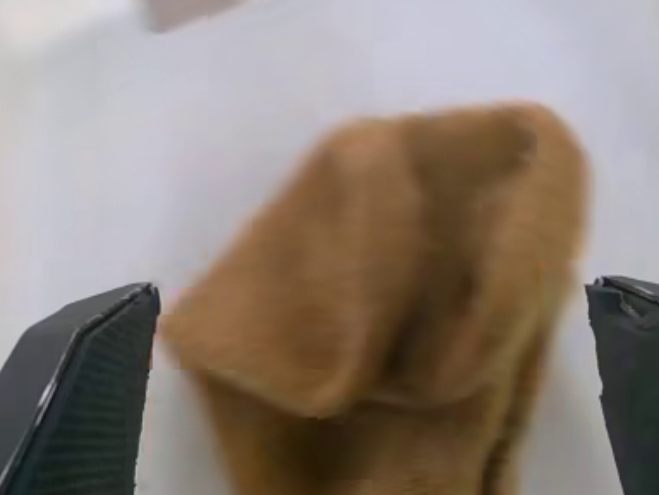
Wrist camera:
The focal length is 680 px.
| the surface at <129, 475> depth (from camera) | 86 mm |
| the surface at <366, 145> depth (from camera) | 143 mm |
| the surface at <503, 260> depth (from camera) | 117 mm |
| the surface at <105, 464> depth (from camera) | 77 mm |
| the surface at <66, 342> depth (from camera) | 73 mm |
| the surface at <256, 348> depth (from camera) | 131 mm |
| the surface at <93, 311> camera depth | 81 mm |
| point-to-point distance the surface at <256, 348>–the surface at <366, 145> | 48 mm |
